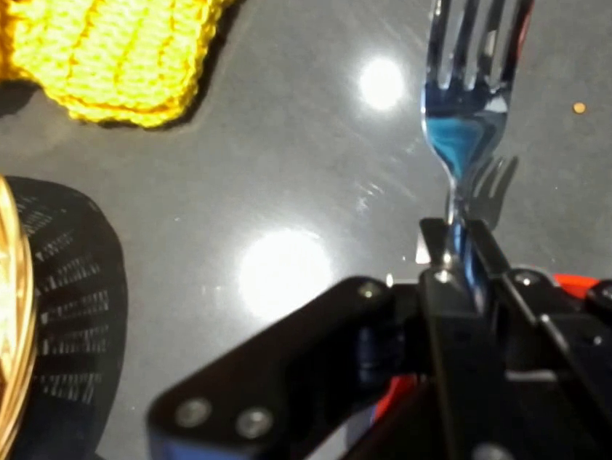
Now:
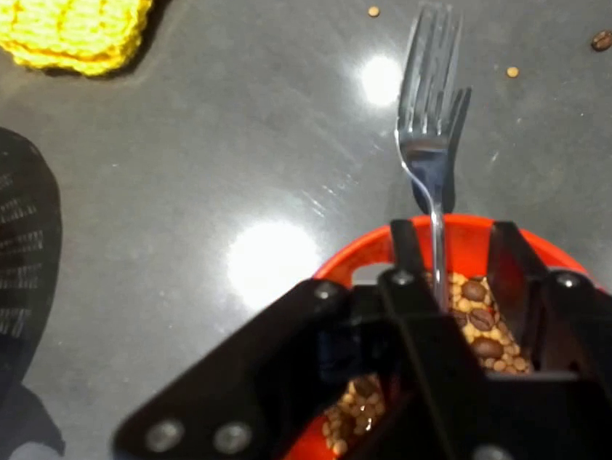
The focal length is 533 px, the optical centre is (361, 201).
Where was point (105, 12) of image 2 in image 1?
[164, 63]
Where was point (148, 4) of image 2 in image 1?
[204, 51]
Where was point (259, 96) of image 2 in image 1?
[321, 142]
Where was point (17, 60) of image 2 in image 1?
[72, 114]
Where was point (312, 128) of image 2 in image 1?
[377, 173]
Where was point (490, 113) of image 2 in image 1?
[559, 151]
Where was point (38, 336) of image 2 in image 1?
[109, 401]
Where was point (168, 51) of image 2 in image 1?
[225, 98]
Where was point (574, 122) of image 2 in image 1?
out of view
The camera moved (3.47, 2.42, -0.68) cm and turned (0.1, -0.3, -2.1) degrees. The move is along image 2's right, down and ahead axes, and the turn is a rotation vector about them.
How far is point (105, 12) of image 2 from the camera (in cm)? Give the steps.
Match in image 1: (164, 63)
Lens distortion: small
Corrected for the turn = (164, 63) rotated by (-0.1, 0.3, 2.1) degrees = (172, 57)
Parallax in x = 172 - 105 = 67 px
Pixels from centre = 172 - 361 = -189 px
Depth = (focal length · move right - pixels from centre · move ahead) / parallax = (533 · 3.47 - (-189) · (-0.68)) / 67 = (1849.51 - 128.52) / 67 = 1720.99 / 67 = 25.7 cm
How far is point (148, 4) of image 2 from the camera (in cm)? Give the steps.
Match in image 1: (204, 51)
Lens distortion: small
Corrected for the turn = (204, 51) rotated by (-0.1, 0.3, 2.1) degrees = (213, 47)
Parallax in x = 213 - 148 = 65 px
Pixels from centre = 213 - 361 = -148 px
Depth = (focal length · move right - pixels from centre · move ahead) / parallax = (533 · 3.47 - (-148) · (-0.68)) / 65 = (1849.51 - 100.64) / 65 = 1748.87 / 65 = 26.9 cm
